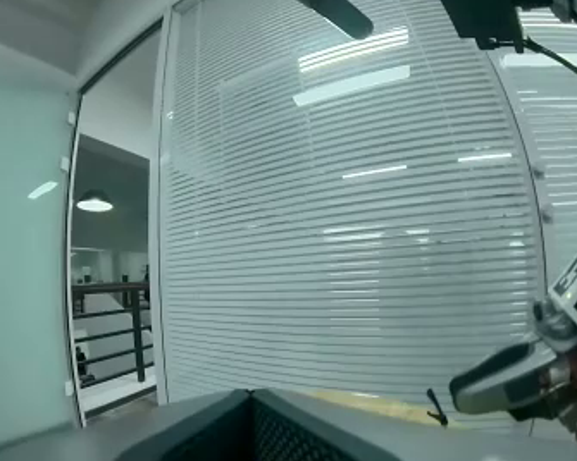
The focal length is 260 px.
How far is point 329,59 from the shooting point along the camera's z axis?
2.351ft

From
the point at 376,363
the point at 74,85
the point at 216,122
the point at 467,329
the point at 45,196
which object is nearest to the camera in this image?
the point at 467,329

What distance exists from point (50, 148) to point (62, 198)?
1.091ft

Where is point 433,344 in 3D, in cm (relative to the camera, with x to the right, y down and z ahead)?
(33.6, 25.0, 53.3)

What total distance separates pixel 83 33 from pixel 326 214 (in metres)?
2.370

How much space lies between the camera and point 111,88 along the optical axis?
5.936ft

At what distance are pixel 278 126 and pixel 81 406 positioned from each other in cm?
186.6

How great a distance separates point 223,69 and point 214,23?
0.295 metres

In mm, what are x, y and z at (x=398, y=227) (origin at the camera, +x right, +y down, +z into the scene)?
(259, -8, 602)

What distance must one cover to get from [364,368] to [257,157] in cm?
64.6

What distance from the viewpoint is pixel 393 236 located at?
1.986 ft

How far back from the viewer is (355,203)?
64.8cm

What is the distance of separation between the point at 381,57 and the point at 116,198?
2.389m

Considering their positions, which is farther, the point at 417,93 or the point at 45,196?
the point at 45,196

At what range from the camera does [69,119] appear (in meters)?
1.294

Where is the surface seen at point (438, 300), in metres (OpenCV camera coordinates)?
(0.340, 0.149, 0.546)

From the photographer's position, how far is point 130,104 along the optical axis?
6.652ft

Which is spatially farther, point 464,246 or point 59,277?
point 59,277

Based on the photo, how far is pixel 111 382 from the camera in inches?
61.16

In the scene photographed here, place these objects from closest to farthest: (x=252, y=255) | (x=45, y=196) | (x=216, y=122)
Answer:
(x=252, y=255), (x=216, y=122), (x=45, y=196)

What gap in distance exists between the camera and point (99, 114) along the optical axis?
1713 millimetres

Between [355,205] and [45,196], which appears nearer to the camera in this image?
[355,205]

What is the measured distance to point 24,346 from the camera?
33.75 inches
